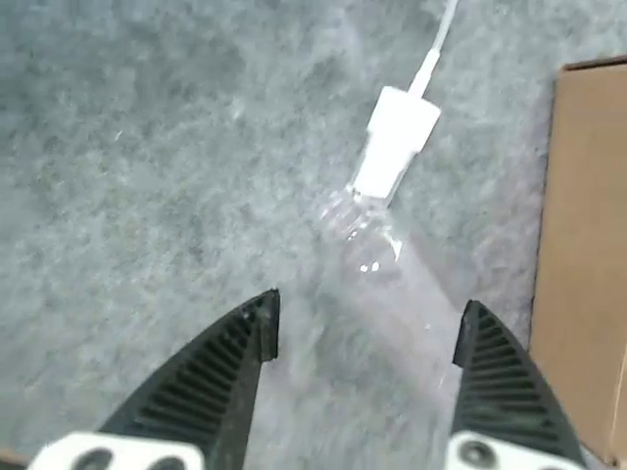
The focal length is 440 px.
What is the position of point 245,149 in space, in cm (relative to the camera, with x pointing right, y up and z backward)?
(-2.5, 3.3, -17.4)

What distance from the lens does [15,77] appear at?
15.2 cm

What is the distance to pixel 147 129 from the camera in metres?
0.17

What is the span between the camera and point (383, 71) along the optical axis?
0.18 metres

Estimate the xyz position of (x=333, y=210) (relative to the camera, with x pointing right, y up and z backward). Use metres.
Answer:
(0.010, 0.010, -0.187)

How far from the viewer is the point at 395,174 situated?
0.19m

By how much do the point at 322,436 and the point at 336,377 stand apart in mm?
31

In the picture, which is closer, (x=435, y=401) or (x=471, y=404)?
(x=471, y=404)

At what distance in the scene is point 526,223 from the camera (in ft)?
0.68

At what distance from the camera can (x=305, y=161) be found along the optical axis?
0.18m

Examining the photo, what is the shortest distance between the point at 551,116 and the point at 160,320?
191 mm

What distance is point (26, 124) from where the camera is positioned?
6.15 inches

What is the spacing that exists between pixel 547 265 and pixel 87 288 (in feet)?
0.64

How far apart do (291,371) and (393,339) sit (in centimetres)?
4.9

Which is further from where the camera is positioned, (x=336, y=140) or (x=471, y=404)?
(x=336, y=140)

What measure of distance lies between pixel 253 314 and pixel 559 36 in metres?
0.18

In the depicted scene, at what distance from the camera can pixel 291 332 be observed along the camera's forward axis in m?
0.20

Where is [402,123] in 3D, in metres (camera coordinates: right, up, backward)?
(0.038, 0.045, -0.183)

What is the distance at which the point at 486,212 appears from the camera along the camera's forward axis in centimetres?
20.2

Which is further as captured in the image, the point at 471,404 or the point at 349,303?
the point at 349,303

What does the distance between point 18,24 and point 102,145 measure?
0.150 ft
